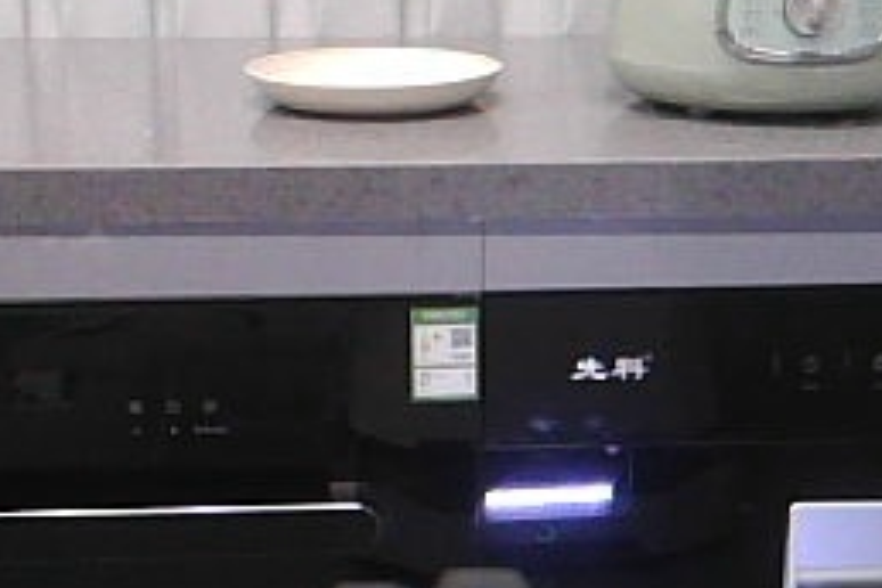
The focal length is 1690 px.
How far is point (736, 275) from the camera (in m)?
1.102
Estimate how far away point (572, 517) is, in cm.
114.4
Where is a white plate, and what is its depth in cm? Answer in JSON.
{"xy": [309, 80], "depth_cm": 130.9}
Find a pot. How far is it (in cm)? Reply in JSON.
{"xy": [736, 15], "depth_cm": 114.7}
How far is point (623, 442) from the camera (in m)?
1.131
